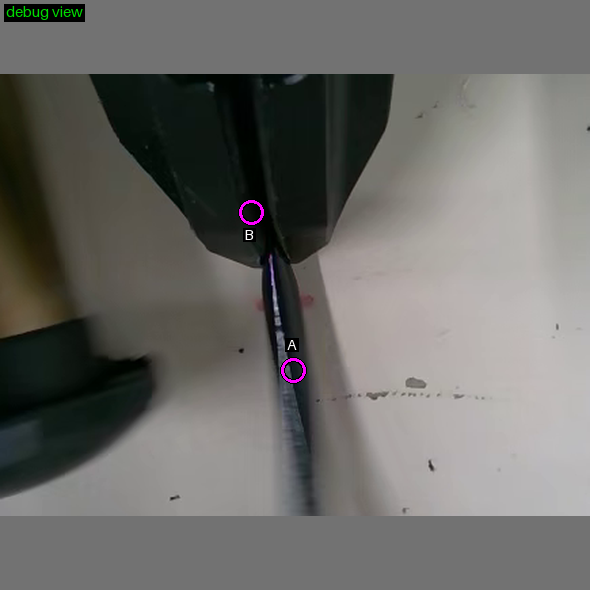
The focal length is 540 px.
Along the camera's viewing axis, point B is 7.7 centimeters out.
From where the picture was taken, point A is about 9.9 centimeters away.
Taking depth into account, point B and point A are 3.4 centimeters apart.
